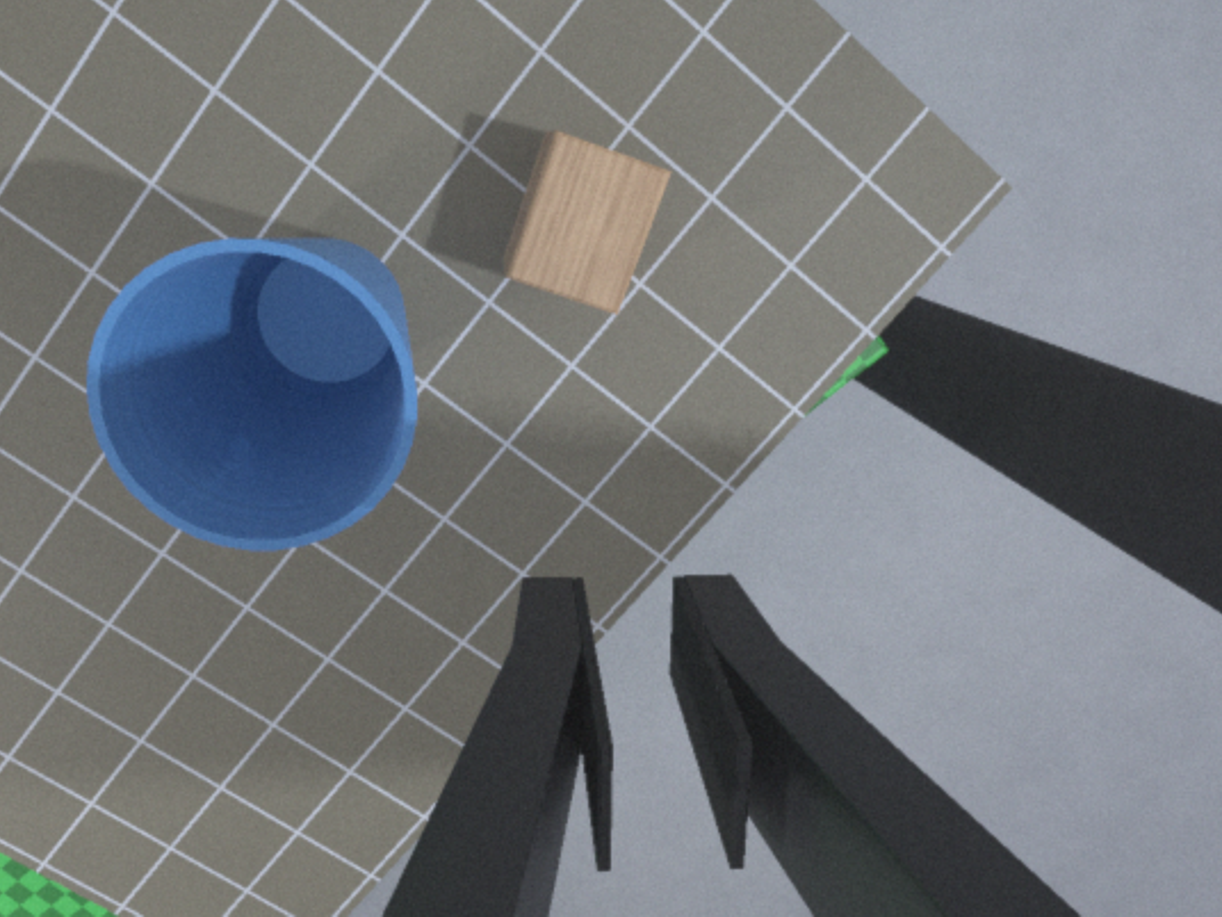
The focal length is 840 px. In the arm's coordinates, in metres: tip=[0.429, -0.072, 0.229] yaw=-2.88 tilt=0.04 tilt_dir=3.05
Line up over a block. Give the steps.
Block: at (584, 222)
Spot straight below the gripper: (547, 367)
Offset right in the picture ≈ 0.009 m
Offset up in the picture ≈ 0.060 m
Picture right, in the arm's axes = (cos(yaw), sin(yaw)) = (cos(-2.88), sin(-2.88)) = (-0.966, -0.259)
Picture up, in the arm's axes = (-sin(yaw), cos(yaw)) = (0.259, -0.966)
Move = offset right × picture right + offset up × picture up = 0.009 × (-0.966, -0.259) + 0.060 × (0.259, -0.966) = (0.007, -0.060) m
Target = tip + move = (0.429, -0.072) + (0.007, -0.060) = (0.436, -0.132) m
Length of the move = √(0.007² + (-0.060)²) = 0.060 m
Already lined up (within 0.02 m)? 0.060 ≥ 0.02, so no
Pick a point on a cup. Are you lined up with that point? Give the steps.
Cup: at (256, 388)
Spot straight below the gripper: (547, 367)
Offset right in the picture ≈ -0.103 m
Offset up in the picture ≈ 0.004 m
Picture right, in the arm's axes = (cos(yaw), sin(yaw)) = (cos(-2.88), sin(-2.88)) = (-0.966, -0.259)
Picture up, in the arm's axes = (-sin(yaw), cos(yaw)) = (0.259, -0.966)
Move = offset right × picture right + offset up × picture up = -0.103 × (-0.966, -0.259) + 0.004 × (0.259, -0.966) = (0.101, 0.023) m
Target = tip + move = (0.429, -0.072) + (0.101, 0.023) = (0.530, -0.049) m
Length of the move = √(0.101² + 0.023²) = 0.104 m
Lined up (within 0.02 m)? 0.104 ≥ 0.02, so no
